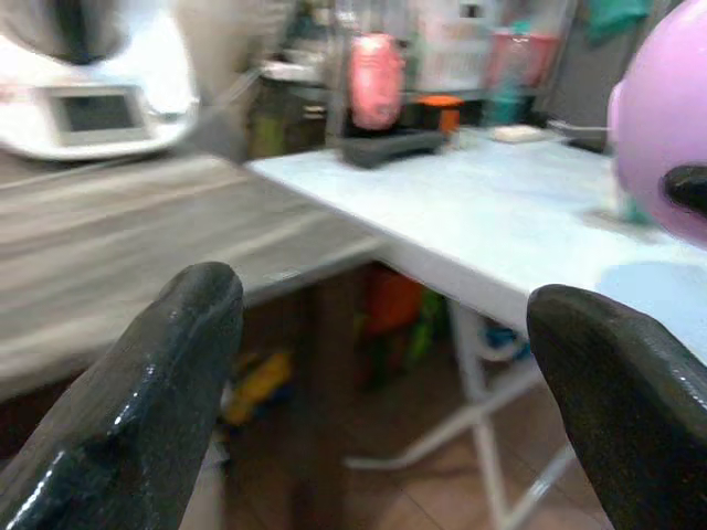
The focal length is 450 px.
Prompt: I'm trying to figure out if pixel x=154, y=434 or pixel x=250, y=213 is closer to the camera. Which?
Response: Of pixel x=154, y=434 and pixel x=250, y=213, the shallower in depth is pixel x=154, y=434.

Prompt: farther from camera: pixel x=533, y=219 or pixel x=102, y=222?
Response: Checking pixel x=533, y=219 against pixel x=102, y=222, the farther from the camera turns out to be pixel x=533, y=219.

Prompt: please estimate depth for pixel x=366, y=210
Response: The camera sees pixel x=366, y=210 at a depth of 52.9 centimetres.

Prompt: How much is the distance from pixel x=366, y=210 to pixel x=154, y=434?
Response: In the real scene, pixel x=366, y=210 and pixel x=154, y=434 are separated by 47.8 centimetres, point to point.

Prompt: Tell me the distance from the viewpoint to pixel x=464, y=246.
Response: From where the picture was taken, pixel x=464, y=246 is about 45.1 centimetres away.

Prompt: Need depth of pixel x=409, y=229 from the camera.
Response: In camera coordinates, pixel x=409, y=229 has a depth of 48.4 centimetres.

